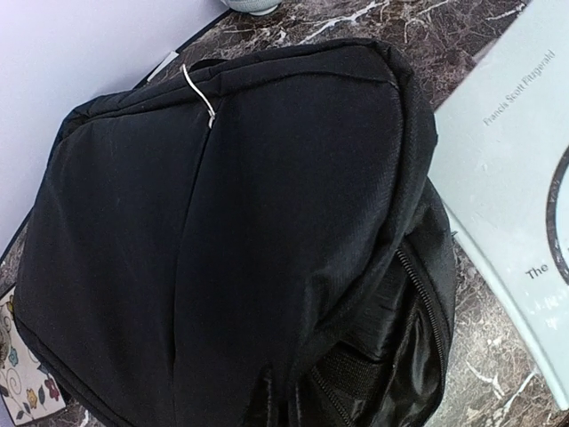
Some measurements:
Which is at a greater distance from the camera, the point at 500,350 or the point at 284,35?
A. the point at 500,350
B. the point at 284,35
B. the point at 284,35
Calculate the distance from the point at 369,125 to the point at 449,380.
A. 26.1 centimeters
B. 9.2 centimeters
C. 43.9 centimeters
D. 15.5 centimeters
A. 26.1 centimeters
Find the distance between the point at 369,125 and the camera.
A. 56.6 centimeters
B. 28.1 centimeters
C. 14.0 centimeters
C. 14.0 centimeters
